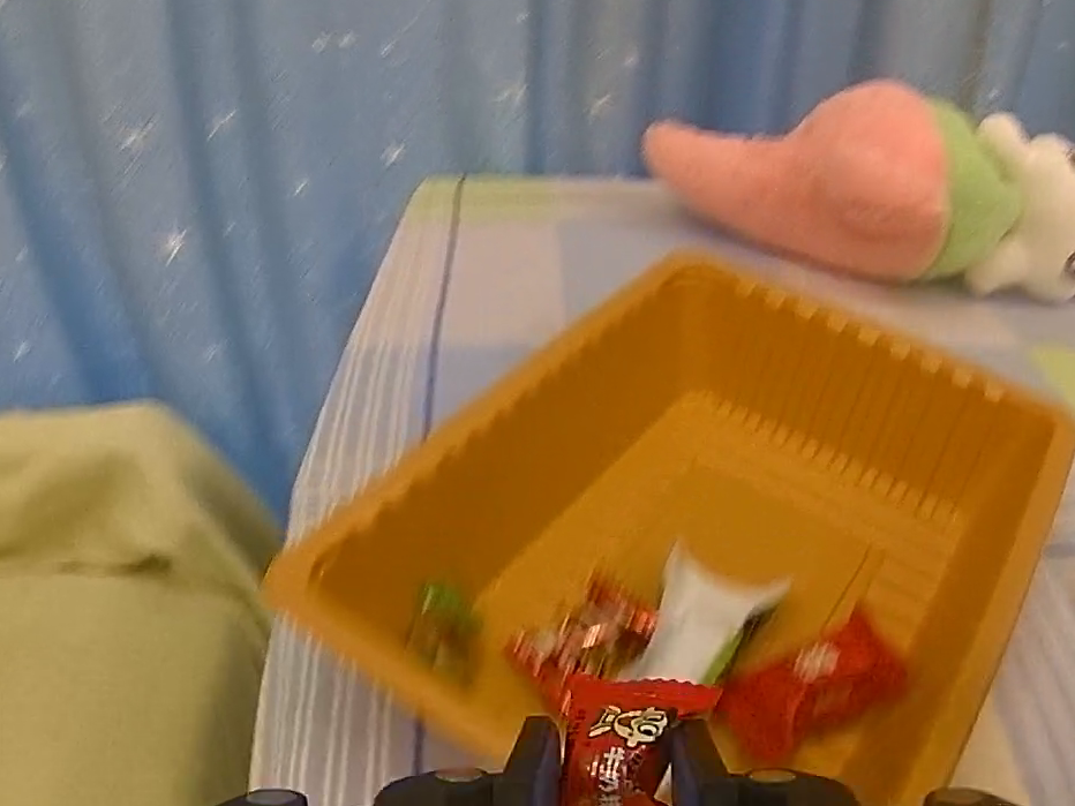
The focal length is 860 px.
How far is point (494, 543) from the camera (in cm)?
34.1
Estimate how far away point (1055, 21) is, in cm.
64.4
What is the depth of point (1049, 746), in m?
0.302
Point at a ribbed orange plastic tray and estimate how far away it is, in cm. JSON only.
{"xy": [728, 414], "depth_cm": 42.6}
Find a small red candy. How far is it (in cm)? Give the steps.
Pixel: (824, 685)
Opposite edges: (735, 734), (886, 645)
Span in pixels = sqrt((886 - 735)**2 + (734 - 645)**2) = 175 px
True span ~ 6.2 cm
Depth = focal length * true span / span in pixels = 860 * 6.2 / 175 = 30.5 cm
